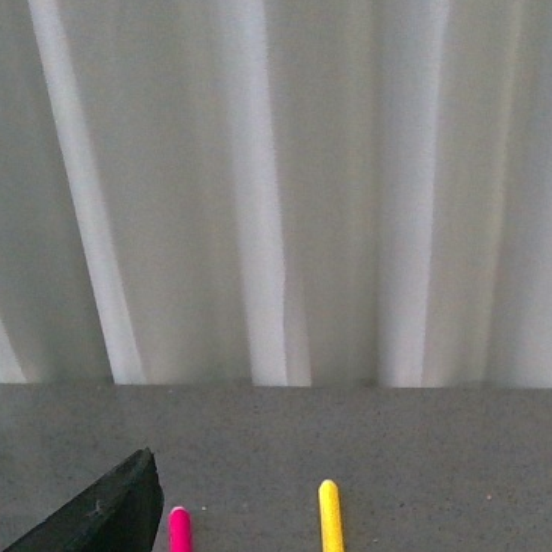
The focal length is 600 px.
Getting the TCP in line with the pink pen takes 14 centimeters to the left and 29 centimeters down.
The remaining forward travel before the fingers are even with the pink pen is 25 centimeters.
